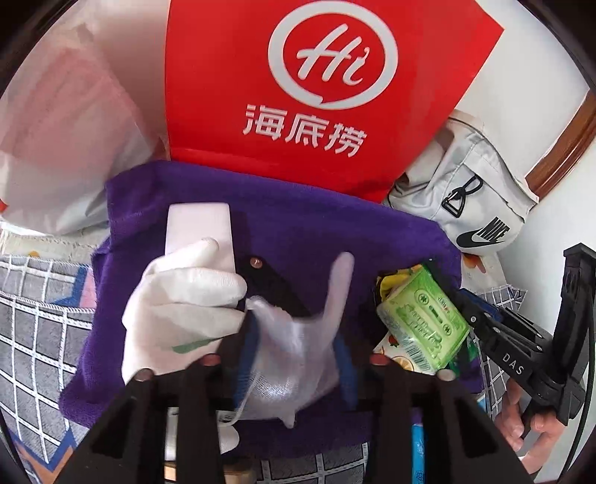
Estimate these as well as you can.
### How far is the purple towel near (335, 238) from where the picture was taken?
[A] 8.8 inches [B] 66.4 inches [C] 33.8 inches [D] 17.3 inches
A

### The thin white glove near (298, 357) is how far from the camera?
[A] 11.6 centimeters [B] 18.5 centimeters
A

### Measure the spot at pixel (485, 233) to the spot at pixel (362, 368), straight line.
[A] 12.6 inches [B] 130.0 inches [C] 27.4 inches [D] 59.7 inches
A

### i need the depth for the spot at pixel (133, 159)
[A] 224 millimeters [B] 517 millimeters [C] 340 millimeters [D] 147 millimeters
D

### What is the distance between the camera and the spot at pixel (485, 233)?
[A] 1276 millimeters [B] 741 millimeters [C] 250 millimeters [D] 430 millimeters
C

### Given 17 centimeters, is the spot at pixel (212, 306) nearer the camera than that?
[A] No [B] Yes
B

